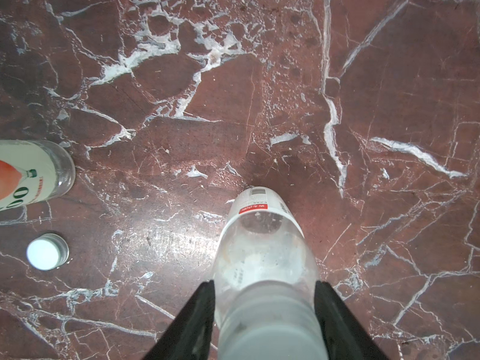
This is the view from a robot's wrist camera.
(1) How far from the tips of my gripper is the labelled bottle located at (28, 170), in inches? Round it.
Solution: 10 in
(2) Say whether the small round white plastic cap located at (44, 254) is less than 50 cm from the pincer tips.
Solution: Yes
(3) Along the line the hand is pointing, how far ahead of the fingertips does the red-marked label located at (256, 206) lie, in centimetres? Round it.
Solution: 8 cm
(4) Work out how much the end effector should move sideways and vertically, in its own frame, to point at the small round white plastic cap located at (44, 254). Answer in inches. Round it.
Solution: Left: 11 in, down: 4 in
